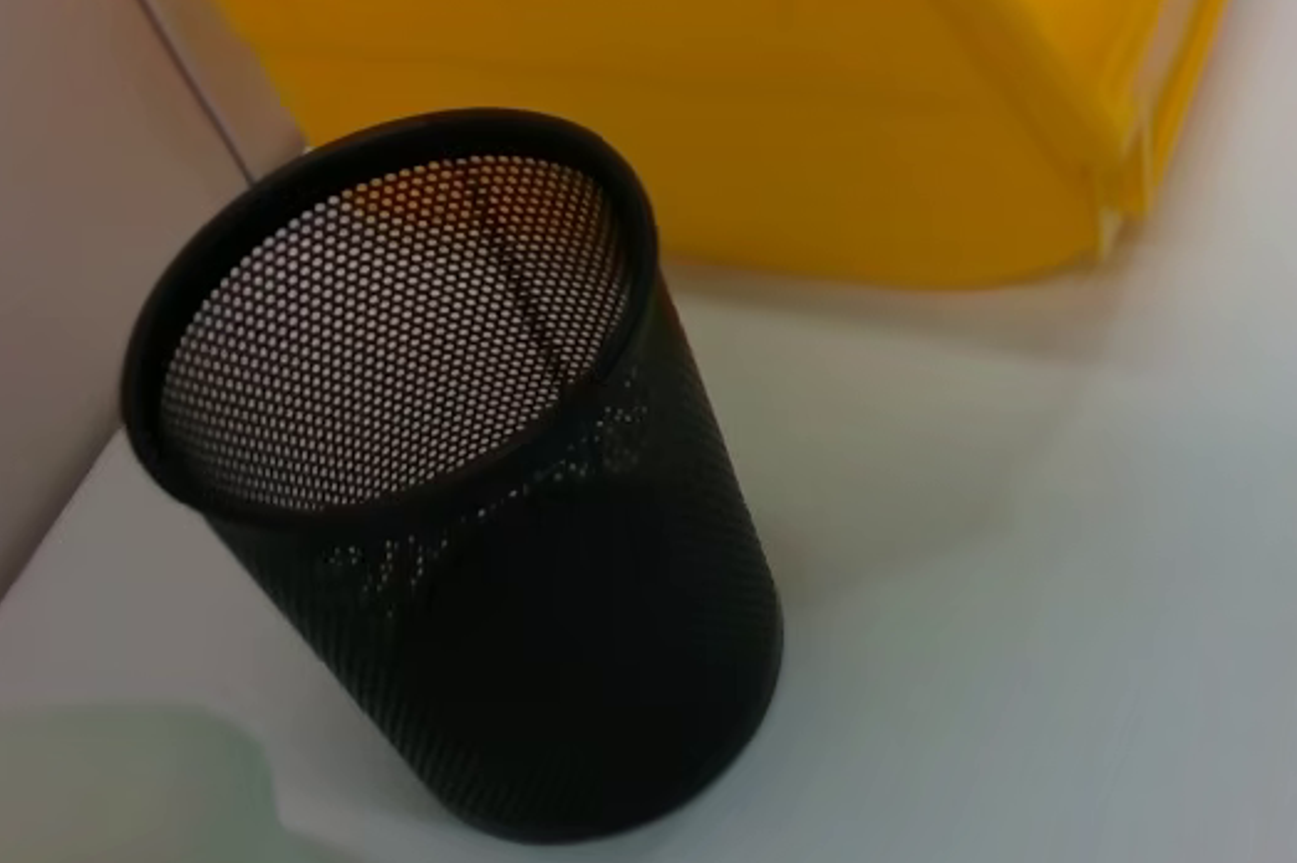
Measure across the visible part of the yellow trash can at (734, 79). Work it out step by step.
Real size ~ 20.7 cm
Opposite edges: (271, 79), (1199, 79)
Apparent size = 1199 - 271 = 928 px
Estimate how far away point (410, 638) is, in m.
0.219
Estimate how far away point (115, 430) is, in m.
0.381
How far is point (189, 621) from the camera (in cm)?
33.2
